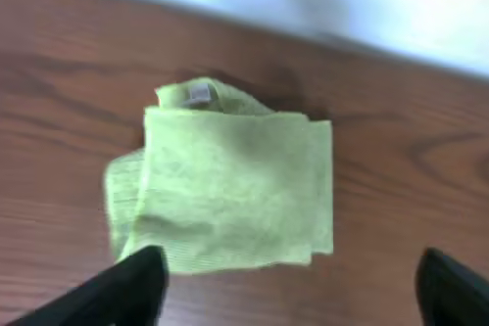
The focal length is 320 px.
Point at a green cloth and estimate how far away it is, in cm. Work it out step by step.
Position in the image: (228, 194)
Endpoints: (105, 175), (332, 175)
Span in pixels = 332 - 105 = 227 px
Actual span ≈ 20.1 cm
Depth = focal length · actual span / span in pixels = 320 · 20.1 / 227 = 28.3 cm
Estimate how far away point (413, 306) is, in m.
0.321
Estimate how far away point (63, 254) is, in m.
0.272
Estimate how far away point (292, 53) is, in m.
0.342
